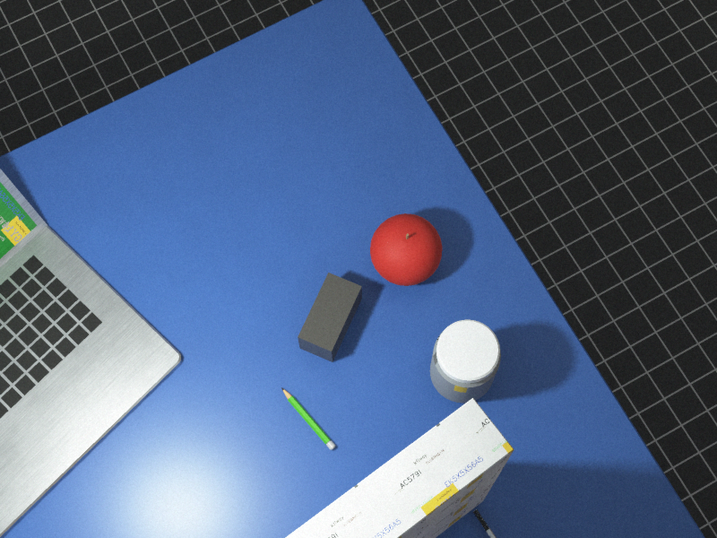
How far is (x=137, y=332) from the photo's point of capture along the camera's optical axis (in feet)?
4.31

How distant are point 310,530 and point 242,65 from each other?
64.3 centimetres

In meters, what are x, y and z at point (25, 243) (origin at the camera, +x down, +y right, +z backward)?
(-0.028, -0.365, -1.347)

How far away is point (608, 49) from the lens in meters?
2.22

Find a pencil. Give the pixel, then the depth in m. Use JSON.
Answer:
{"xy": [309, 420], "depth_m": 1.287}

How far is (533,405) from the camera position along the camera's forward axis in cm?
129.8

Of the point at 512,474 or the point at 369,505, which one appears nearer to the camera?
the point at 369,505

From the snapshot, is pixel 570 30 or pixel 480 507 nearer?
pixel 480 507

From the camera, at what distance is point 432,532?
1162 millimetres

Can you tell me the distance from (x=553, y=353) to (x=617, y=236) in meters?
0.84

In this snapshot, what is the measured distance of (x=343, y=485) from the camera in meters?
1.27

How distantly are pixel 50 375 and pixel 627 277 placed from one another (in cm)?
111.0

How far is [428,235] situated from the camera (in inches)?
50.86

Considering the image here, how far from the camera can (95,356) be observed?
51.42 inches

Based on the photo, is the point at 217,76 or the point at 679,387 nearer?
the point at 217,76

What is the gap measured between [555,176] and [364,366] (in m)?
0.93

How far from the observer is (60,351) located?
1307 mm

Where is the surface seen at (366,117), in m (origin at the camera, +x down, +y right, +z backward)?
(-0.173, 0.009, -1.409)
